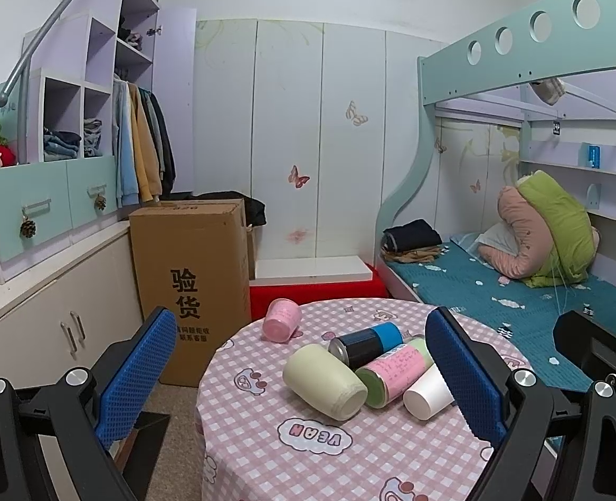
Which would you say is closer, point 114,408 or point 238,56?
point 114,408

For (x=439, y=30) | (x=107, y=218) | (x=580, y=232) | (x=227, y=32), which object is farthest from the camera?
(x=439, y=30)

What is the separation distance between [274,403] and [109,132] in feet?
4.158

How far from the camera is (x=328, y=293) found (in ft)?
5.492

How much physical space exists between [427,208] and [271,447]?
6.240 feet

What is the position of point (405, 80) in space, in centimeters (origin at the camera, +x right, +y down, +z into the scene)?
(61.0, -103.4, 174.1)

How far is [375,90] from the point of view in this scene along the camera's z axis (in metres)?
1.743

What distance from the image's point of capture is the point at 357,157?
1857 millimetres

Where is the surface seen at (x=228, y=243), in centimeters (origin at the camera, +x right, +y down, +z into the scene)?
(-29.3, -2.5, 118.2)

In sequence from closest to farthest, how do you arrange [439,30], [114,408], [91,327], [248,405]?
[114,408] → [248,405] → [91,327] → [439,30]

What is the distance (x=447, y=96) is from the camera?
4.792 feet

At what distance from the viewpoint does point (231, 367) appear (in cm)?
51.3

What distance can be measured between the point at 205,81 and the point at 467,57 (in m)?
1.424

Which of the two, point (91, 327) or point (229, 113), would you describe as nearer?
point (91, 327)

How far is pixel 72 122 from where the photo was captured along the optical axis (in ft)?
2.873

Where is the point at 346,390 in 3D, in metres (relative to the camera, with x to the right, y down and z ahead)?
(0.048, 0.177, 0.380)

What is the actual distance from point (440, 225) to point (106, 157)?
6.411ft

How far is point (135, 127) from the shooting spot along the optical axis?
47.19 inches

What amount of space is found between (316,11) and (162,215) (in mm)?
1509

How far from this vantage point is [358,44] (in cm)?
164.9

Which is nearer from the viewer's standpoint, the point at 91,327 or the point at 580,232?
the point at 91,327

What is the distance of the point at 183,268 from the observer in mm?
1193

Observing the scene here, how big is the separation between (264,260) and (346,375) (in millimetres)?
1575
